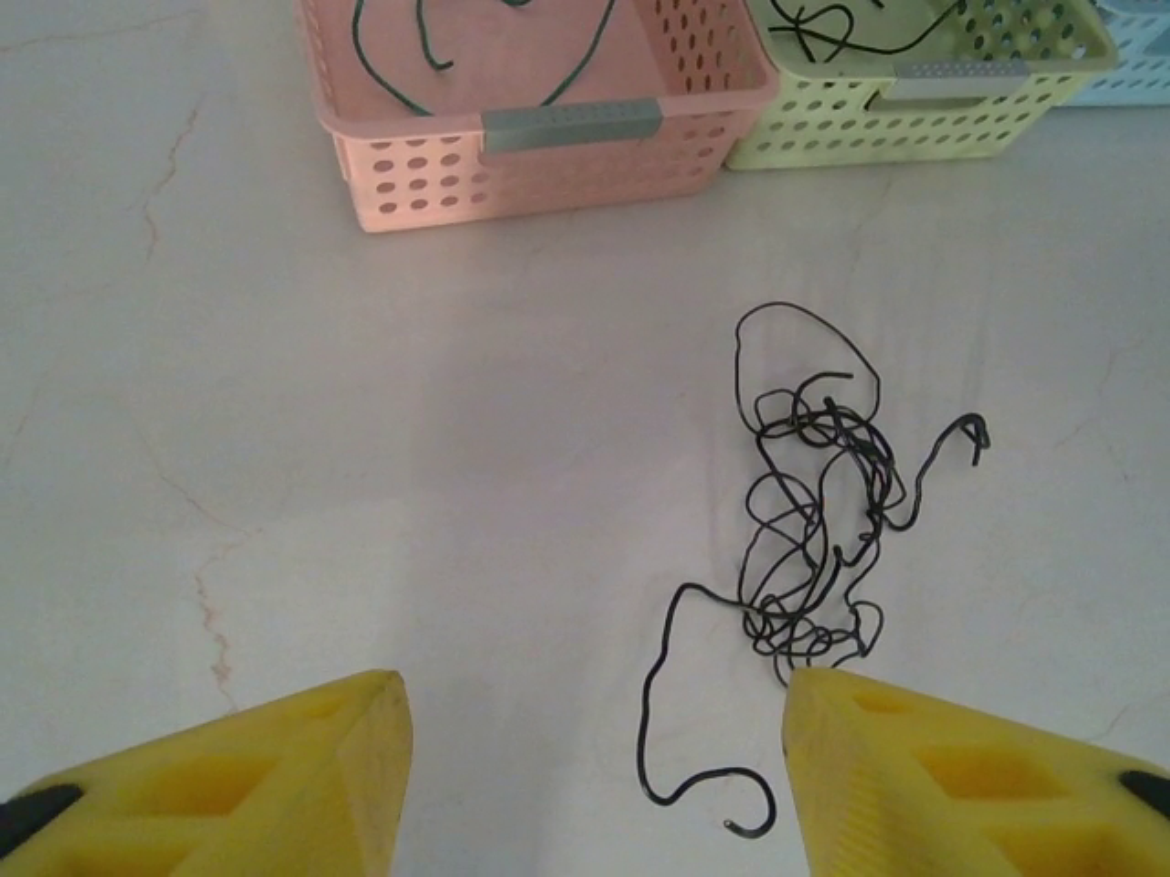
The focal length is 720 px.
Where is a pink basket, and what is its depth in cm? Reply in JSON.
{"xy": [461, 159], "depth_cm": 31.4}
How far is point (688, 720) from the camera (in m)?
0.31
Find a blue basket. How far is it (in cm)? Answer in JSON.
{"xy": [1130, 86], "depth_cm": 46.6}
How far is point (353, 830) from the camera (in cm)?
7.5
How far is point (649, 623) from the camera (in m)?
0.32
